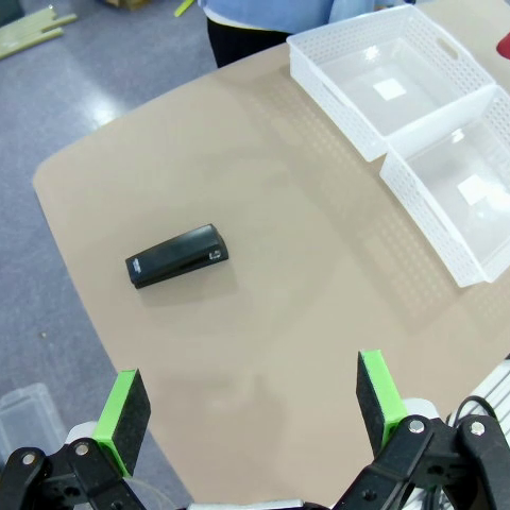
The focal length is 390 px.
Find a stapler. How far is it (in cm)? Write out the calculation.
Position in the image: (177, 255)
Edge pixels: (128, 271), (223, 240)
Size in pixels = sqrt((223 - 128)**2 + (271 - 240)**2) = 100 px
Actual size ~ 11.5 cm
Depth = focal length * actual size / size in pixels = 390 * 11.5 / 100 = 44.9 cm
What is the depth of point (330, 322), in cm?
44.3
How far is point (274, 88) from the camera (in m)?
0.55
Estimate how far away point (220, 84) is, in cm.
55.6
